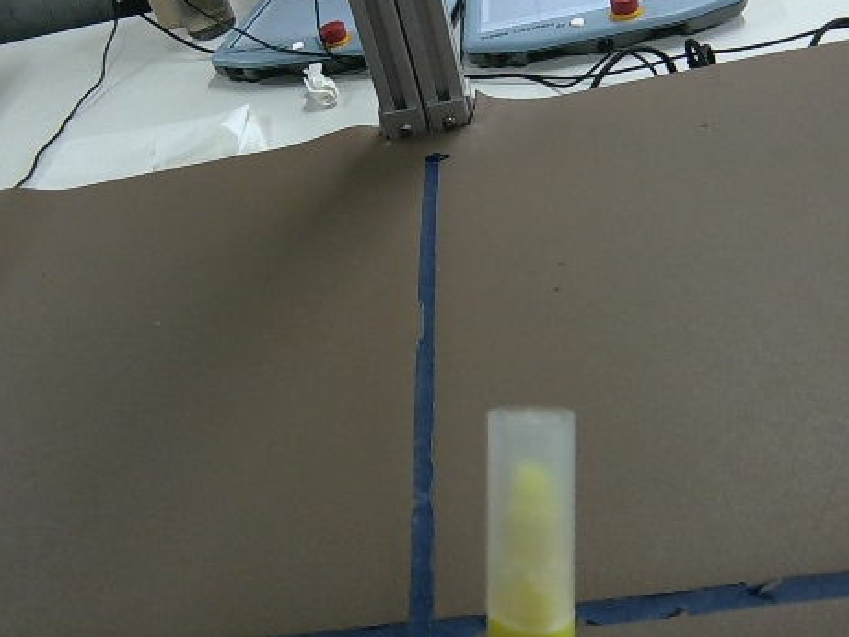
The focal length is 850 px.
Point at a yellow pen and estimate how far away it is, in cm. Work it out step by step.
Pixel: (531, 439)
Edge pixels: (488, 544), (573, 544)
Span in the image = 573 - 488 = 85 px
Real span ≈ 1.4 cm
Depth = focal length · real span / span in the image = 850 · 1.4 / 85 = 14.0 cm
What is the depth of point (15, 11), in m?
2.13
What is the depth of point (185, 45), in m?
1.18
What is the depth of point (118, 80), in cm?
112.4
